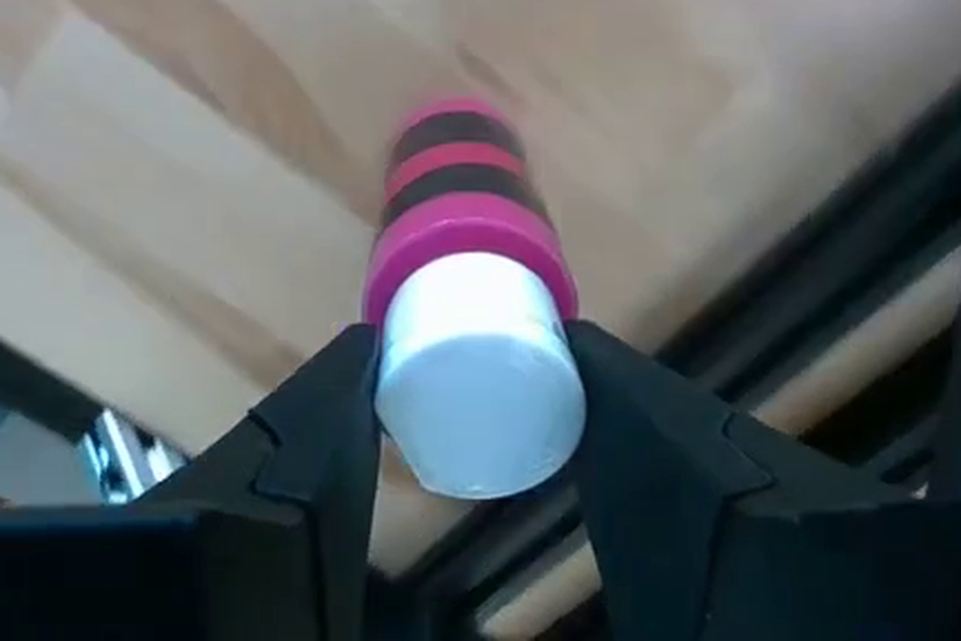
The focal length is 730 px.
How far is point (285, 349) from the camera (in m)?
0.206
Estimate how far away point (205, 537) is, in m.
0.038
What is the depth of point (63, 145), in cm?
18.2
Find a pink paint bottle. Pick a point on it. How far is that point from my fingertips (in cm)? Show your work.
Where the fingertips would meet: at (484, 360), depth ≈ 10.9 cm
Pink paint bottle: at (471, 293), depth ≈ 9.3 cm
Ahead = object depth - fingertip depth = 9.3 - 10.9 = -1.6 cm
Right of the fingertips ≈ -0.3 cm
Down from the fingertips ≈ -1.1 cm
Distance = sqrt(ahead^2 + right^2 + down^2) = sqrt((-1.6)^2 + (-0.3)^2 + (-1.1)^2) = 2.0 cm
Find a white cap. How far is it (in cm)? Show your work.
Location: (480, 404)
Edges: (434, 262), (511, 494)
Size in pixels = sqrt((511 - 434)^2 + (494 - 262)^2) = 244 px
Actual size ≈ 3.2 cm
Distance from the camera = focal length * actual size / size in pixels = 730 * 3.2 / 244 = 9.6 cm
